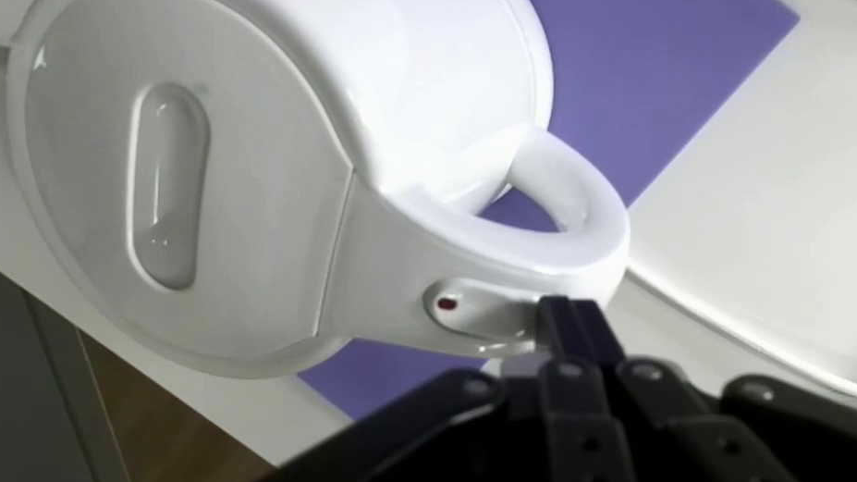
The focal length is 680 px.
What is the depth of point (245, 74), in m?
0.160
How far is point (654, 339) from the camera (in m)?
0.348
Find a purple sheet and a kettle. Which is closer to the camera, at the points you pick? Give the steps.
Purple sheet: at (665, 25), depth ~ 29.0 cm
Kettle: at (263, 96), depth ~ 16.1 cm
Depths: 16.1 < 29.0
Closer to the camera: kettle
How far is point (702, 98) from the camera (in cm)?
29.6
